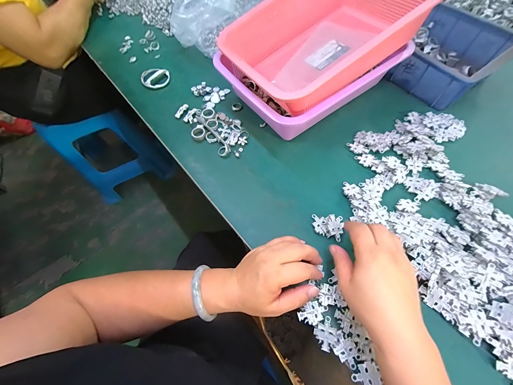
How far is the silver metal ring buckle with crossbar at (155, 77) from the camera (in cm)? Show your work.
Endpoints: (140, 78), (170, 78)
True span ≈ 6.6 cm
Span in pixels = 170 - 140 = 30 px
Focal length ≈ 220 px
Distance = focal length · true span / span in pixels = 220 · 6.6 / 30 = 48.4 cm
